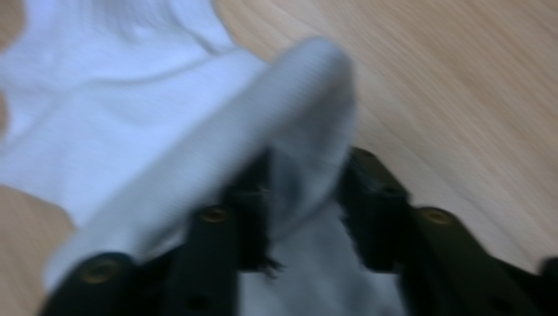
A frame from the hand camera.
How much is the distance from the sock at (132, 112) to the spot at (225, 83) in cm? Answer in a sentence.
The real-world distance between the sock at (132, 112) and the spot at (225, 83) is approximately 3.2 cm.
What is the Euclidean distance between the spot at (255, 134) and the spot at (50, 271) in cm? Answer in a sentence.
From the spot at (255, 134) to the spot at (50, 271) it is 8.7 cm.
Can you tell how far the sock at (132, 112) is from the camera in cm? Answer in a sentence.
From where the picture was taken, the sock at (132, 112) is about 9.4 cm away.
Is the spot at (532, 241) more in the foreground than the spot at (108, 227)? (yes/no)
No.
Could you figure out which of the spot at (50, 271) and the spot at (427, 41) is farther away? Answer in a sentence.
Comparing the spot at (50, 271) with the spot at (427, 41), the object at greater depth is the spot at (427, 41).
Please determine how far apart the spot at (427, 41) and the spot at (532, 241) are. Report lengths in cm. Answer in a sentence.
As the crow flies, the spot at (427, 41) to the spot at (532, 241) is 9.0 cm.
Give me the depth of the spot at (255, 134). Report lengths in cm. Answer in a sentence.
The camera sees the spot at (255, 134) at a depth of 7.8 cm.
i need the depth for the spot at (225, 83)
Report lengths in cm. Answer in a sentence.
Seen from the camera, the spot at (225, 83) lies at a depth of 9.4 cm.
